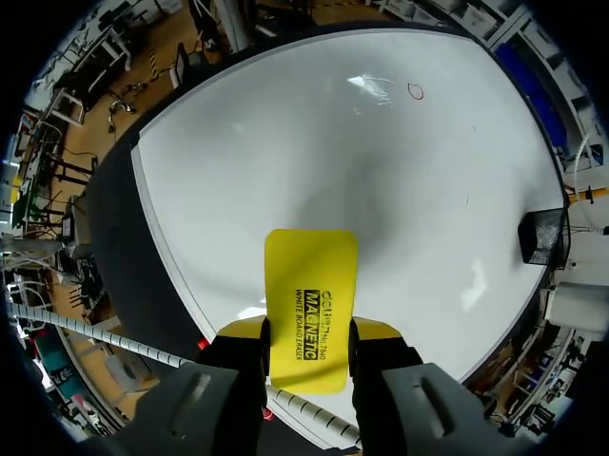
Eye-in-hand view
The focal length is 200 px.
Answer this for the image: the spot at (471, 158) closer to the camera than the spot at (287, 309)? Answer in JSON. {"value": false}
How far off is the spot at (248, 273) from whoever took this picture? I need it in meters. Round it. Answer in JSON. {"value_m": 0.18}
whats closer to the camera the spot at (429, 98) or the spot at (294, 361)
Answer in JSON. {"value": "spot at (294, 361)"}
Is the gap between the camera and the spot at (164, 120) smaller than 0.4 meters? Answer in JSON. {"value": true}
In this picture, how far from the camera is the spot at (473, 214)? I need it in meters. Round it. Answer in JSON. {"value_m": 0.19}
